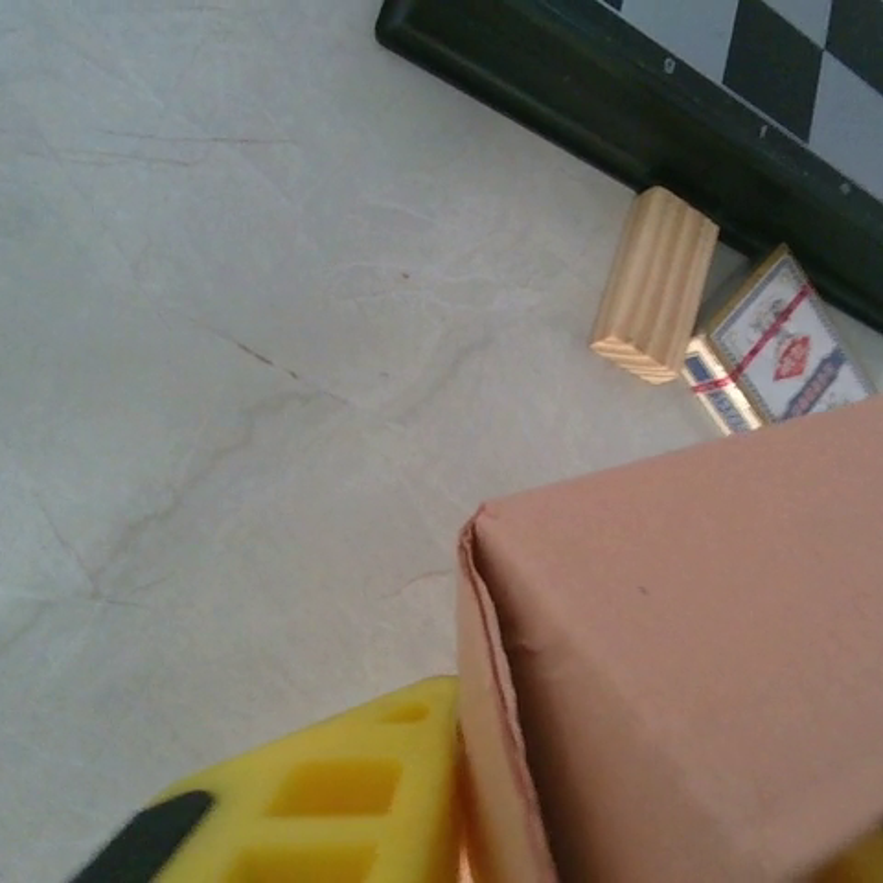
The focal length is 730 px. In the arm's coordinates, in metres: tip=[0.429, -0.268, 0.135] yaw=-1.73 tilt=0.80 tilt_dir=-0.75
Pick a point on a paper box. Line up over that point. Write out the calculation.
Paper box: pixel (740, 644)
Spot straight below the gripper: (317, 648)
Error right in the picture ≈ -0.006 m (measured in the arm's xy plane; from this camera angle, the point appears right of the landing spot)
Error up in the picture ≈ 0.012 m
Picture right, in the arm's axes = (cos(yaw), sin(yaw)) = (cos(-1.73), sin(-1.73)) = (-0.159, -0.987)
Picture up, in the arm's axes = (-sin(yaw), cos(yaw)) = (0.987, -0.159)
Move = error right · picture right + error up · picture up = -0.006 · (-0.159, -0.987) + 0.012 · (0.987, -0.159) = (0.013, 0.004) m
New position = tip + move = (0.429, -0.268) + (0.013, 0.004) = (0.442, -0.264) m
Length of the move = √(0.013² + 0.004²) = 0.014 m
Already lined up (within 0.02 m)? 0.014 < 0.02, so yes
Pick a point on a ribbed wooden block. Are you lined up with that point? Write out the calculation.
Ribbed wooden block: pixel (650, 308)
Spot straight below the gripper: (317, 648)
Error right in the picture ≈ 0.097 m
Error up in the picture ≈ 0.104 m
Picture right, in the arm's axes = (cos(yaw), sin(yaw)) = (cos(-1.73), sin(-1.73)) = (-0.159, -0.987)
Picture up, in the arm's axes = (-sin(yaw), cos(yaw)) = (0.987, -0.159)
Move = error right · picture right + error up · picture up = 0.097 · (-0.159, -0.987) + 0.104 · (0.987, -0.159) = (0.087, -0.112) m
New position = tip + move = (0.429, -0.268) + (0.087, -0.112) = (0.516, -0.380) m
Length of the move = √(0.087² + (-0.112)²) = 0.142 m
Lined up (within 0.02 m)? 0.142 ≥ 0.02, so no
